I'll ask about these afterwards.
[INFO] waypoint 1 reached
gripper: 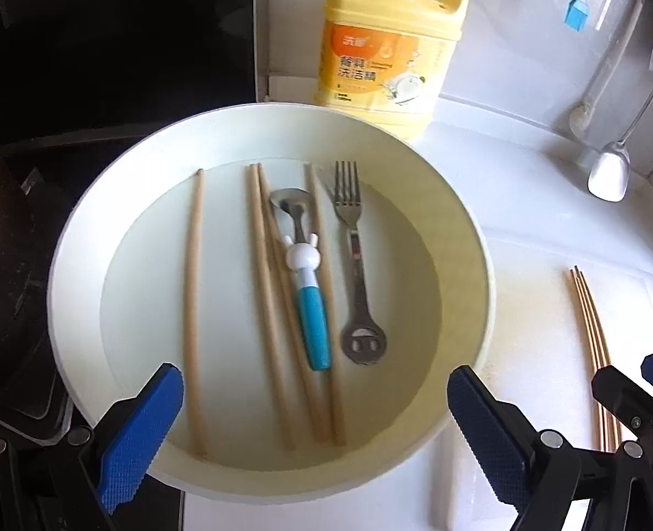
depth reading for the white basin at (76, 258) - 18.3 cm
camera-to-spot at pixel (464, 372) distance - 9.9 cm
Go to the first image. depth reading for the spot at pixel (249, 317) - 21.6 cm
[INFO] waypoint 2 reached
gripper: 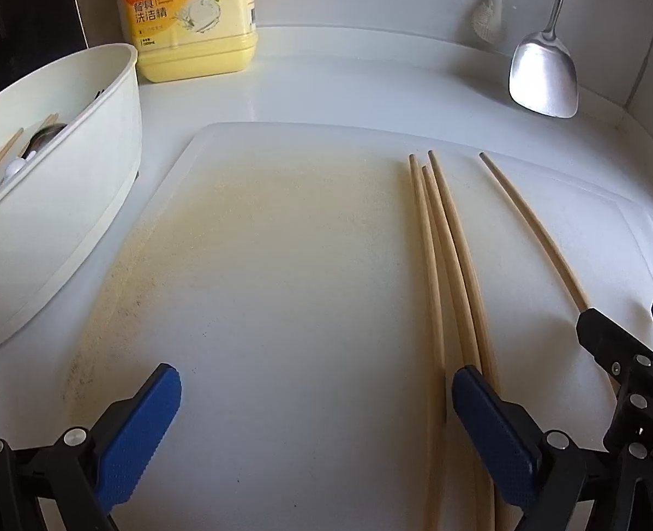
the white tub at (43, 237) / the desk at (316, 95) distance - 23.7 cm
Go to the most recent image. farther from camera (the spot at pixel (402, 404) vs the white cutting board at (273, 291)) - the white cutting board at (273, 291)
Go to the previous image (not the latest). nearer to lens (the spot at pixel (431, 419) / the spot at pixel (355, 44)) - the spot at pixel (431, 419)
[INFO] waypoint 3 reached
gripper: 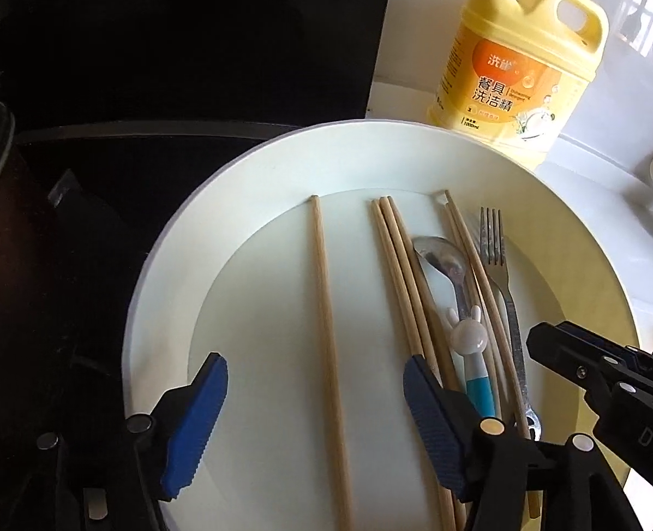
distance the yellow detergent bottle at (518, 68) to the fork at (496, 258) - 15.8 cm
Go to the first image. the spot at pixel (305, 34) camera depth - 33.0 cm
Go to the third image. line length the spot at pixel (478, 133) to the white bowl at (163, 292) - 28.2 cm
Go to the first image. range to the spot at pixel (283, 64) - 36.5 cm
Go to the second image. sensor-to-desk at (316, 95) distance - 26.5 cm
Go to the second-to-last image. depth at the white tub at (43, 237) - 10.9 cm
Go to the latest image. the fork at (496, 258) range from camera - 21.8 cm
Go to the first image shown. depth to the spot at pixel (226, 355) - 20.1 cm
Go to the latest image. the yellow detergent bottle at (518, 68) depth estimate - 20.3 cm
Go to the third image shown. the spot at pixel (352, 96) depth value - 26.5 cm
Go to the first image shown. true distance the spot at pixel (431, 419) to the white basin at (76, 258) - 24.1 cm
